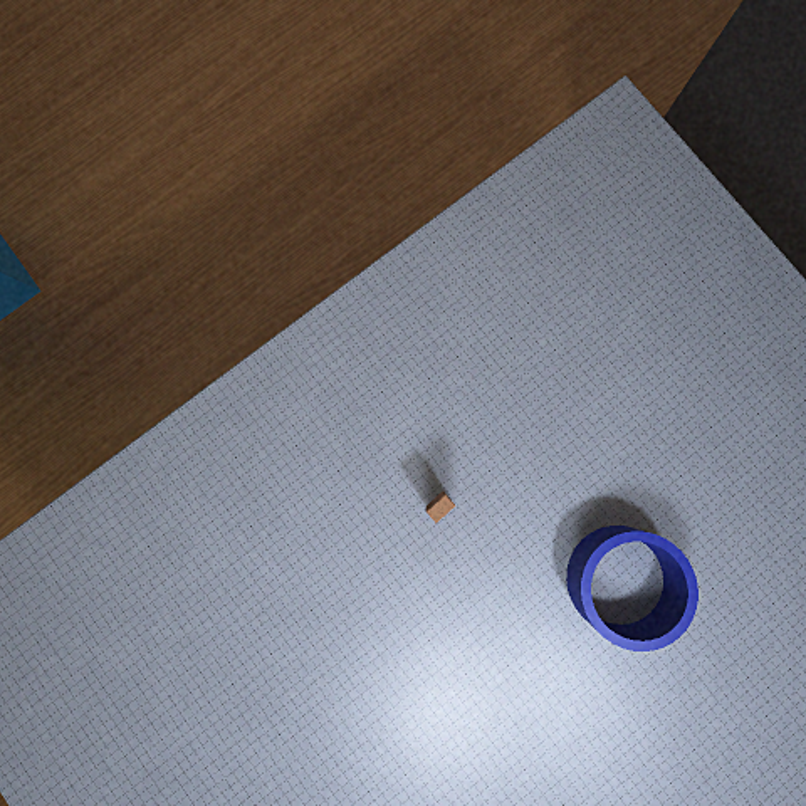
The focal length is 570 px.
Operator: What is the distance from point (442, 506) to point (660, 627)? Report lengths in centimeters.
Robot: About 20.5 centimetres
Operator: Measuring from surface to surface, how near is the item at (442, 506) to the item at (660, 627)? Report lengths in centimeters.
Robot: About 11.4 centimetres
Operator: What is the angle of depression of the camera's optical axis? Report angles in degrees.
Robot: About 83 deg
